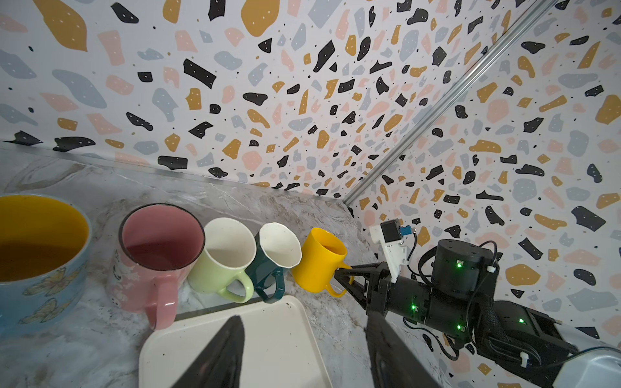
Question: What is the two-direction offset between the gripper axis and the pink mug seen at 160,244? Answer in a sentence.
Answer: Aligning the claw with the pink mug seen at 160,244 in the gripper's own frame takes 20.2 centimetres left and 9.7 centimetres down.

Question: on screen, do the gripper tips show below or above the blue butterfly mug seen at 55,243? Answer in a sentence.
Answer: The gripper tips appear below the blue butterfly mug seen at 55,243 in the picture.

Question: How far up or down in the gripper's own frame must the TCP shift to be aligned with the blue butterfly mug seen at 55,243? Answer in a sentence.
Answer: The up/down offset of the blue butterfly mug seen at 55,243 from the tool axis, in the end effector's frame, is 5.3 centimetres down.

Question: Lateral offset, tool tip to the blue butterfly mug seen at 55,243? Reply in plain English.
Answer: Roughly 27.1 centimetres left for the blue butterfly mug seen at 55,243.

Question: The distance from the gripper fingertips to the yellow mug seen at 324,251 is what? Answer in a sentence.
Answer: The gap is 30.0 centimetres.

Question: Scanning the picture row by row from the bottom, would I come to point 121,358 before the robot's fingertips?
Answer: Yes.

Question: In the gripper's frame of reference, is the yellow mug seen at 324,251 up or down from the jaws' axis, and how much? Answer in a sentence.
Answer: In the gripper's frame, the vertical correction needed to align with the yellow mug seen at 324,251 is 15.9 centimetres down.

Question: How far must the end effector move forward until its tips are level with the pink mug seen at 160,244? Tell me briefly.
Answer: Around 19.0 centimetres forward.

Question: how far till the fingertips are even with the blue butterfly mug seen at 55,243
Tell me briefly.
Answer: 13.5 centimetres along the approach axis.

